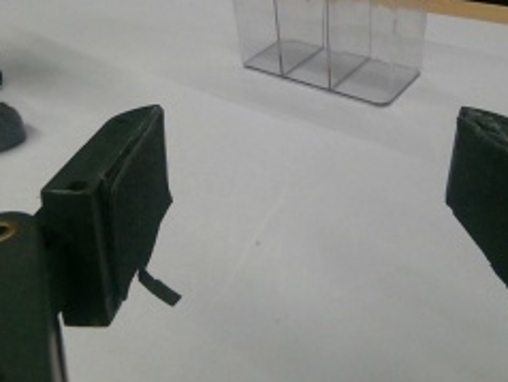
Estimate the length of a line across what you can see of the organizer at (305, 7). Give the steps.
Physical size ≈ 13.2 cm
Endpoints: (234, 3), (426, 14)
Apparent size = sqrt((426 - 234)^2 + (14 - 3)^2) = 192 px
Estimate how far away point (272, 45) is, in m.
0.335
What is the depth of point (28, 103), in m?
0.353
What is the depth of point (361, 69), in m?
0.295
